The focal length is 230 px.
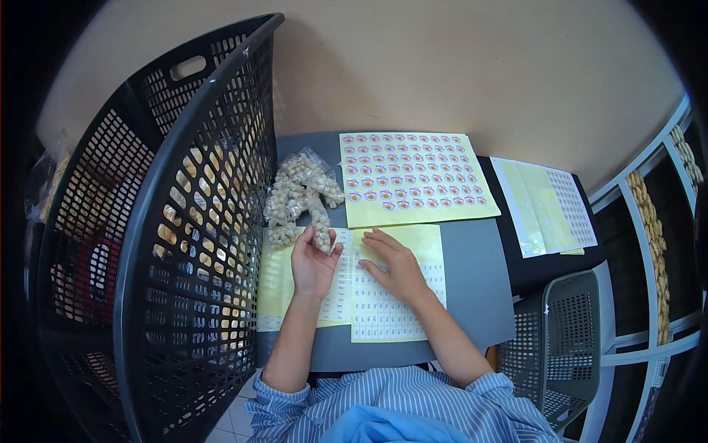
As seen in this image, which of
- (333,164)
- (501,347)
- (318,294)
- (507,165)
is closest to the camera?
(318,294)

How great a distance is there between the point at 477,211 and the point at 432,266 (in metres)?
0.163

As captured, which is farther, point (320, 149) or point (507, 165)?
point (507, 165)

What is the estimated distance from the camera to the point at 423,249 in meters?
0.404

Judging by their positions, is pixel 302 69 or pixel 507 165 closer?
pixel 302 69

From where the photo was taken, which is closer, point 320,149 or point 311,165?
point 311,165

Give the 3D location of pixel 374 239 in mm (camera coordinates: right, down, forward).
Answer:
(12, 10, 366)

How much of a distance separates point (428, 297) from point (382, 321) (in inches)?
3.45

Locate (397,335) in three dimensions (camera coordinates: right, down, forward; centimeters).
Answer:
(5.1, 16.8, 34.6)

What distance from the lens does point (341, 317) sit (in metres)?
0.348

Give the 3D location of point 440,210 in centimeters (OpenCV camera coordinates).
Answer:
(14.5, -4.5, 43.2)

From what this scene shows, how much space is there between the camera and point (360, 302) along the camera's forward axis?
363 millimetres

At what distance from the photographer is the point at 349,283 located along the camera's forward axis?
1.226 feet

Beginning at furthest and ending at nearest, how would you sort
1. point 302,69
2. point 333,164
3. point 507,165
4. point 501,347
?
point 501,347
point 507,165
point 333,164
point 302,69

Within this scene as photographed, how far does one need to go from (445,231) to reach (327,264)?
0.232 m

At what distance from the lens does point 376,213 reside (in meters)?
0.417

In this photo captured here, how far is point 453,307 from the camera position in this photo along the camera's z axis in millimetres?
369

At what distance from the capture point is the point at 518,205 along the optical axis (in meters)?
0.543

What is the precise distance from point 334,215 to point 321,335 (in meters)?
0.214

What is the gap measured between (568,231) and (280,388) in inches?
34.37

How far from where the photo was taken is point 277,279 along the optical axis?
36.7cm

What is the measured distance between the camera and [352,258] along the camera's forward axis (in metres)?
0.391

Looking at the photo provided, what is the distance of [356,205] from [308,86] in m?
0.267
